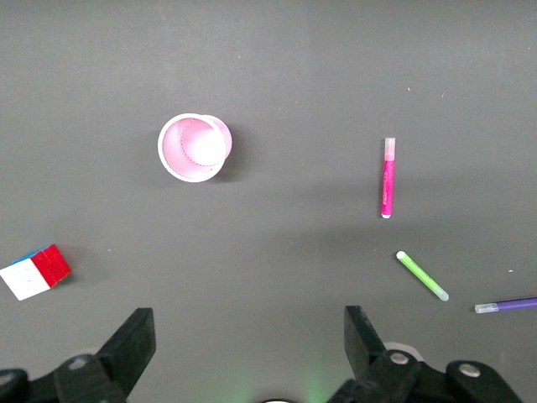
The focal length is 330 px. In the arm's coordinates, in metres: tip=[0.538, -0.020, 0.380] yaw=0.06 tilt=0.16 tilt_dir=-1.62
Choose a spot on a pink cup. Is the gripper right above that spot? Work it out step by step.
Pink cup: pixel (195, 149)
Spot straight below the gripper: (268, 184)
Offset right in the picture ≈ -0.115 m
Offset up in the picture ≈ 0.062 m
Picture right, in the arm's axes = (cos(yaw), sin(yaw)) = (cos(0.06), sin(0.06)) = (0.998, 0.060)
Picture up, in the arm's axes = (-sin(yaw), cos(yaw)) = (-0.060, 0.998)
Move = offset right × picture right + offset up × picture up = -0.115 × (0.998, 0.060) + 0.062 × (-0.060, 0.998) = (-0.118, 0.055) m
New position = tip + move = (0.538, -0.020) + (-0.118, 0.055) = (0.420, 0.035) m
Length of the move = √((-0.118)² + 0.055²) = 0.130 m
Lined up (within 0.02 m)? 0.130 ≥ 0.02, so no
